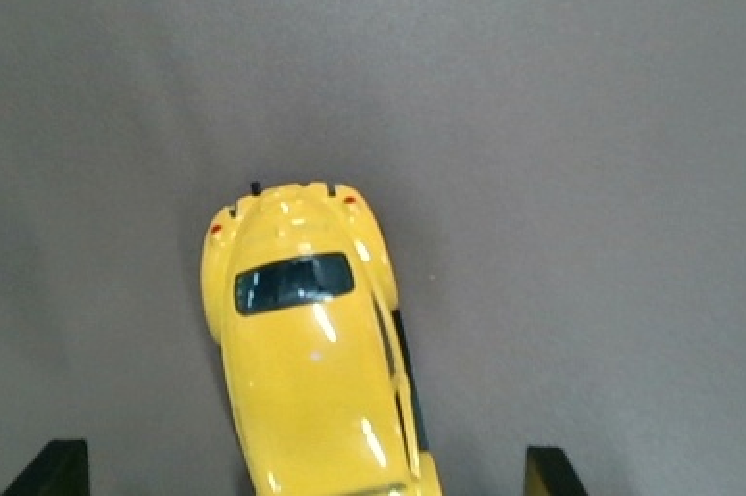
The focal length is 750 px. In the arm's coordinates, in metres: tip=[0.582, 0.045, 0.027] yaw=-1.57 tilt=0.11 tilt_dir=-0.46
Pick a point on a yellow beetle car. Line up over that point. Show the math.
Yellow beetle car: at (322, 402)
Spot straight below the gripper: (313, 459)
Gap right in the image ≈ 0.002 m
Gap up in the image ≈ 0.013 m
Image right, in the arm's axes = (cos(yaw), sin(yaw)) = (cos(-1.57), sin(-1.57)) = (0.001, -1.000)
Image up, in the arm's axes = (-sin(yaw), cos(yaw)) = (1.000, 0.001)
Move = gap right · image right + gap up · image up = 0.002 · (0.001, -1.000) + 0.013 · (1.000, 0.001) = (0.013, -0.002) m
Goal = tip + move = (0.582, 0.045) + (0.013, -0.002) = (0.595, 0.043) m
Distance to move = √(0.013² + (-0.002)²) = 0.013 m
Lined up already (within 0.02 m)? 0.013 < 0.02, so yes
